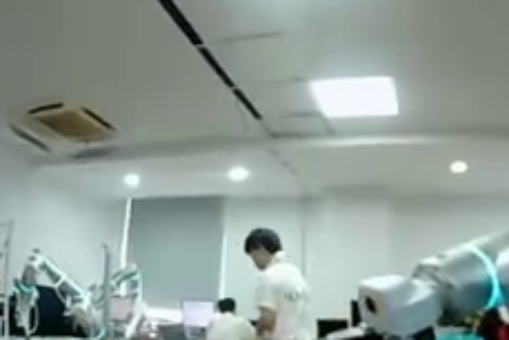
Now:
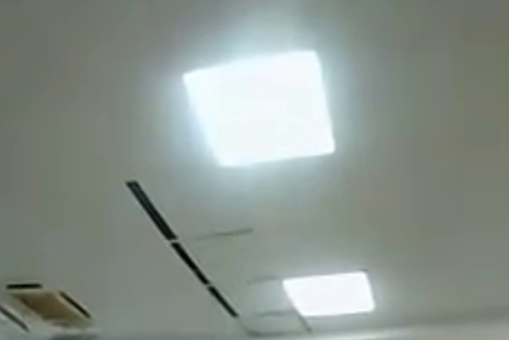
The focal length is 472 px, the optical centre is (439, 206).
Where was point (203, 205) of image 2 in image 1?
[233, 9]
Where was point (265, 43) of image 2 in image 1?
out of view
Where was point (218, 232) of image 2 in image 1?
[247, 35]
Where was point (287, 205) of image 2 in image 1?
[320, 8]
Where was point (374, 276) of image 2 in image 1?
[402, 83]
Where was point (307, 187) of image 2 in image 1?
out of view
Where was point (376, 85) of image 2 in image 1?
out of view
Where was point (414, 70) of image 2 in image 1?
out of view
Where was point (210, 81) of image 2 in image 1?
out of view
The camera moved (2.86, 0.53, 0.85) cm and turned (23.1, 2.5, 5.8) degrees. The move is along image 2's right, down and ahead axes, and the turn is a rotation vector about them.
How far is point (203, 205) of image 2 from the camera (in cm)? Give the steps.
Same point in image 1: (233, 9)
Lens distortion: too large to triangulate
Depth: about 238.4 cm
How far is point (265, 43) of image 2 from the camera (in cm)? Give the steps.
Same point in image 1: out of view, so can't triangulate
Depth: about 167.8 cm
